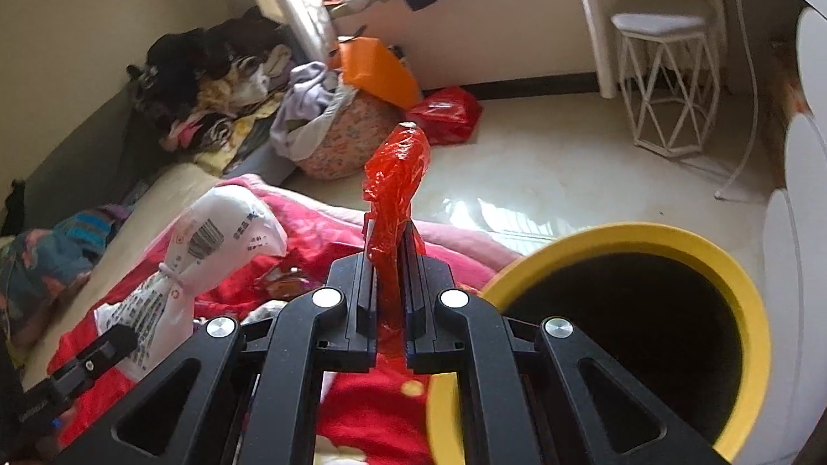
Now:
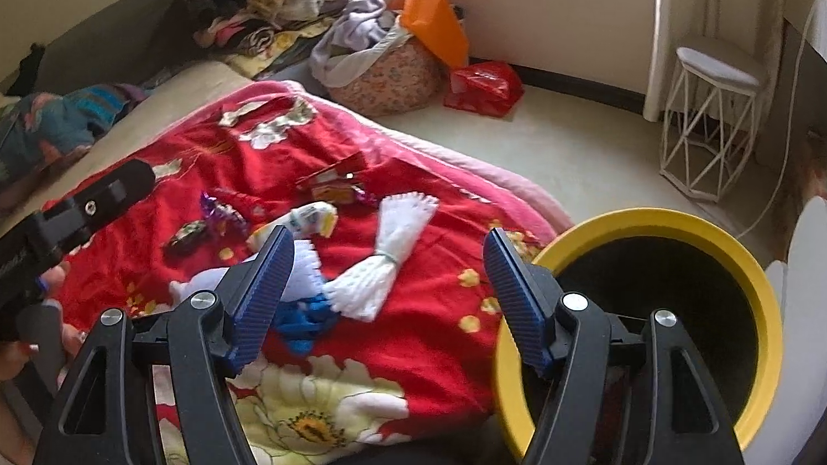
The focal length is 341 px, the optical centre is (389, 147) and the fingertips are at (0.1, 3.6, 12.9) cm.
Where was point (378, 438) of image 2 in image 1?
out of view
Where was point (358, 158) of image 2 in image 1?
[298, 251]
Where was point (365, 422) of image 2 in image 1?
out of view
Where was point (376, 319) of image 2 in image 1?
[329, 397]
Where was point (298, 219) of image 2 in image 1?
[255, 321]
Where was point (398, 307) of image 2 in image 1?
[348, 384]
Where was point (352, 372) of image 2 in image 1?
[320, 445]
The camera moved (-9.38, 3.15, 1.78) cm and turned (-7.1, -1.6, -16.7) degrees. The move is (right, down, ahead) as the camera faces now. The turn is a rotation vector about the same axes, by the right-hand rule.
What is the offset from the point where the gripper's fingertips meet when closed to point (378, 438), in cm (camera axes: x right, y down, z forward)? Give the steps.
Same point in image 1: out of view, so can't triangulate
Depth by eye ≈ 17.7 cm
Right of the camera ≈ -0.8 cm
Down from the camera ≈ 20.9 cm
Offset = (right, down, depth) - fingertips = (-0.8, 20.9, 17.7) - (0.1, 3.6, 12.9) = (-0.9, 17.3, 4.8) cm
Would the fingertips close on that exact spot? no
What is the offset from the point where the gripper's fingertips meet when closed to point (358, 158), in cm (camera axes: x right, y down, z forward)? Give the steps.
Same point in image 1: (298, 251)
Lens distortion: too large to triangulate
Depth by eye ≈ 38.8 cm
Right of the camera = (x - centre x) * depth / focal length = (358 - 389) * 38.8 / 341 = -3.5 cm
Down from the camera = (y - centre y) * depth / focal length = (158 - 147) * 38.8 / 341 = 1.3 cm
Offset = (right, down, depth) - fingertips = (-3.5, 1.3, 38.8) - (0.1, 3.6, 12.9) = (-3.6, -2.3, 25.9) cm
Would the fingertips close on that exact spot? no
